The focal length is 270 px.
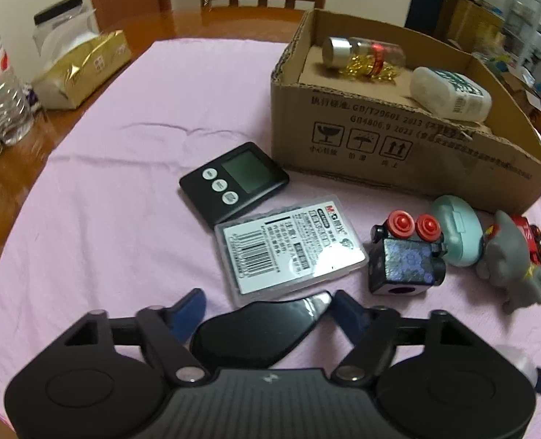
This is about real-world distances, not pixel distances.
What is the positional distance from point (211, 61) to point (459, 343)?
0.379 meters

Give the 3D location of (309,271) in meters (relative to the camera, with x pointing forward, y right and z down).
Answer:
(0.161, 0.023, 0.031)

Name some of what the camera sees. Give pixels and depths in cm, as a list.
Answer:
- black timer (233, 183): 19.6 cm
- gold tissue pack (80, 72): 25.0 cm
- plastic card case (292, 247): 16.8 cm
- blue cube toy (407, 262): 14.6 cm
- teal egg-shaped case (456, 236): 16.4 cm
- cardboard box (401, 156): 17.5 cm

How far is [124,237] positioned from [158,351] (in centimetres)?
13.6

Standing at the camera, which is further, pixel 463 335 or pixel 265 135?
pixel 265 135

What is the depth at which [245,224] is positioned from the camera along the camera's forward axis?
176mm

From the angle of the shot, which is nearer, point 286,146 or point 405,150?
point 405,150

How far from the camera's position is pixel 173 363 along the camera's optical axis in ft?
0.203

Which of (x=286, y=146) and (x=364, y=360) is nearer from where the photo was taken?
(x=364, y=360)

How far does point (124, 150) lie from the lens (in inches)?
8.87

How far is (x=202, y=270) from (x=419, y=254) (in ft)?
0.452

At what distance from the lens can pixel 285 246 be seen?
168 mm

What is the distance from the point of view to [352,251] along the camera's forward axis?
169 millimetres

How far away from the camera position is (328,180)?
0.211 meters

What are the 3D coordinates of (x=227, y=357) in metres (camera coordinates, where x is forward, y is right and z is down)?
(0.131, -0.023, 0.074)

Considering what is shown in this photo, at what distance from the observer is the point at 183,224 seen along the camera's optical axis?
0.186m

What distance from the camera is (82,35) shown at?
26.6cm
